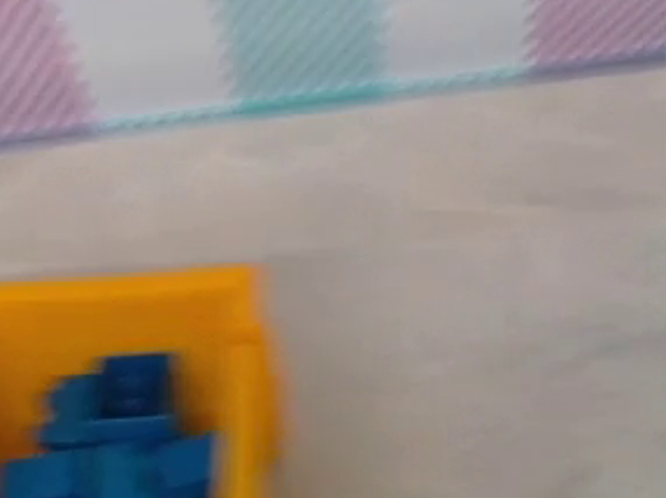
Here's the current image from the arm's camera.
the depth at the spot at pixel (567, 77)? 55.0 cm
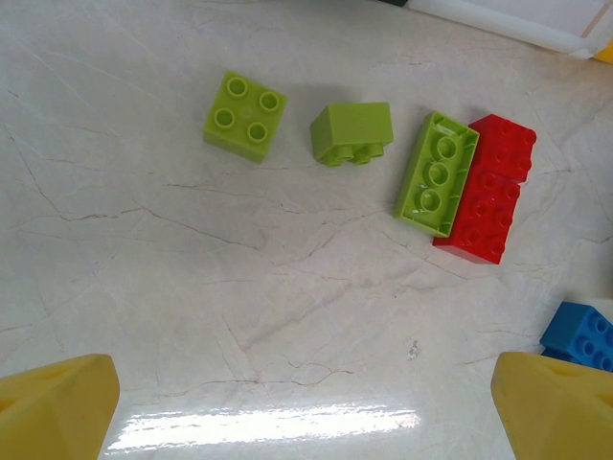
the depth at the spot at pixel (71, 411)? 7.6 cm
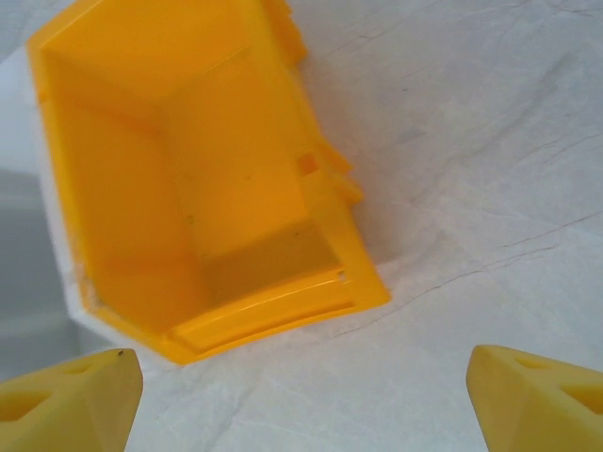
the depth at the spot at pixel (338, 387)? 19.7 cm
